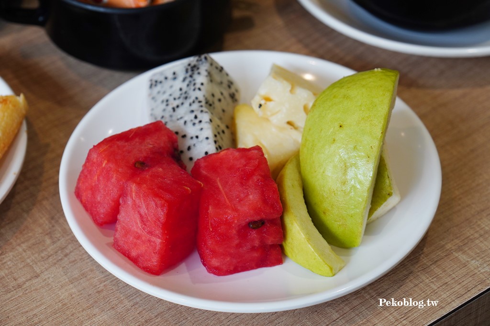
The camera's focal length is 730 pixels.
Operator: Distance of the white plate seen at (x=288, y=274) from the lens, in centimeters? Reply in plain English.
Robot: Along the camera's viewing axis, the white plate seen at (x=288, y=274) is 37.7 cm out.
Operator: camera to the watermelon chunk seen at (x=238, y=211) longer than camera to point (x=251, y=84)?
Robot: no
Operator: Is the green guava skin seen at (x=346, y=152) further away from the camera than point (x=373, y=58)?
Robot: no
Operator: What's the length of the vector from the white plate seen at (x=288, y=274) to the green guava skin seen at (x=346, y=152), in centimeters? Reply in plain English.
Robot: The vector from the white plate seen at (x=288, y=274) to the green guava skin seen at (x=346, y=152) has a length of 7.0 cm.
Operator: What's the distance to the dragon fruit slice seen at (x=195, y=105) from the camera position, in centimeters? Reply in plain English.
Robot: The distance from the camera to the dragon fruit slice seen at (x=195, y=105) is 43.8 cm.
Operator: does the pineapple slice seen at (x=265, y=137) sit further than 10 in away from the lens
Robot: yes
